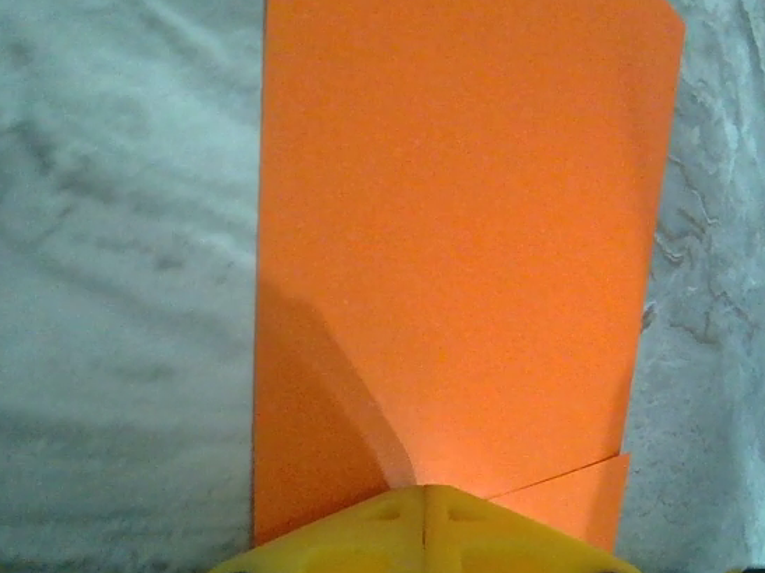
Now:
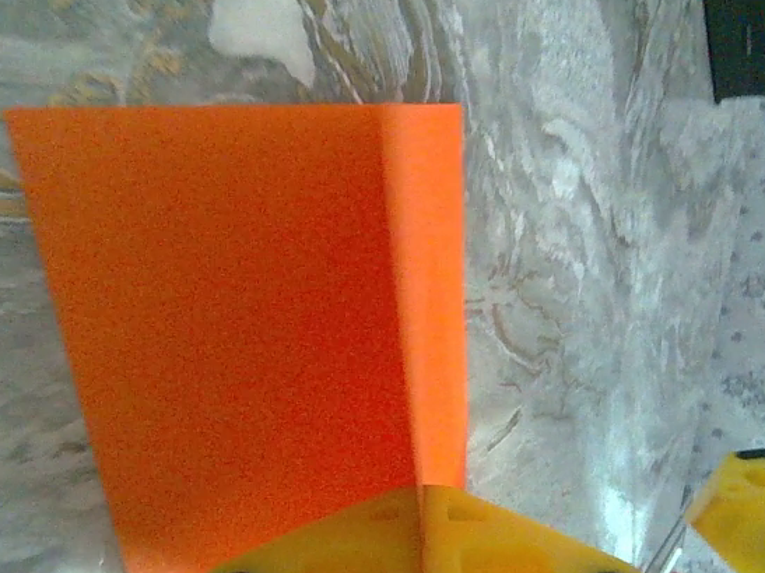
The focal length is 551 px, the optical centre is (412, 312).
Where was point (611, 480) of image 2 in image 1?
[763, 450]
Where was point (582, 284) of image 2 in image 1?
[736, 161]
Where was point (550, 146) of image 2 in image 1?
out of view
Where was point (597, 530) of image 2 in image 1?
[745, 514]
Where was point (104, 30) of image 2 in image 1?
out of view
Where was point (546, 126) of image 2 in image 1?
out of view
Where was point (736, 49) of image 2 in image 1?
out of view
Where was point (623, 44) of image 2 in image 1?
out of view
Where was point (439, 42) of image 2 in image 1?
out of view
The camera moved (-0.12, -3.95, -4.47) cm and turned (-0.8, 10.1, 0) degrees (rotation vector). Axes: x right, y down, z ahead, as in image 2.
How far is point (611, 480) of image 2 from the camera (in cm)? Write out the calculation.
Same point in image 1: (763, 450)
Lens distortion: small
With the camera's turn undone = (763, 450) rotated by (0.8, -10.1, 0) degrees = (638, 430)
Disparity in y = 430 − 480 = -50 px
Pixels from centre = 430 − 312 = 118 px
Depth = (focal length × move down − pixels from centre × move ahead) / disparity = (551 × (-3.95) − 118 × (-4.47)) / (-50) = (-2176.45 − (-527.46)) / (-50) = -1648.99 / (-50) = 33.0 cm
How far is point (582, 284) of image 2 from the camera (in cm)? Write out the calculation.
Same point in image 1: (736, 161)
Lens distortion: small
With the camera's turn undone = (736, 161) rotated by (0.8, -10.1, 0) degrees = (617, 165)
Disparity in y = 165 − 284 = -119 px
Pixels from centre = 165 − 312 = -147 px
Depth = (focal length × move down − pixels from centre × move ahead) / disparity = (551 × (-3.95) − (-147) × (-4.47)) / (-119) = (-2176.45 − 657.09) / (-119) = -2833.54 / (-119) = 23.8 cm
